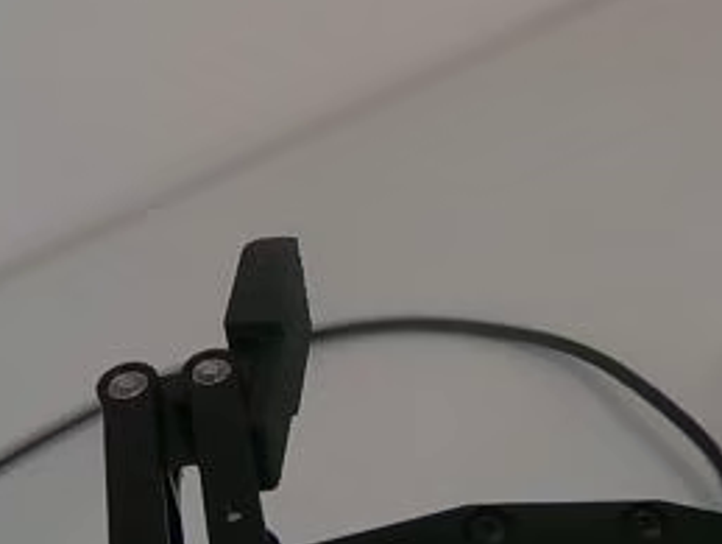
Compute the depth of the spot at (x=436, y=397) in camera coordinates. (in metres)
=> 0.363 metres
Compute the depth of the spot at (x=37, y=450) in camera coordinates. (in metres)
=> 0.401 metres
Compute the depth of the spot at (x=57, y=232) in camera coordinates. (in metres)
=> 0.492 metres
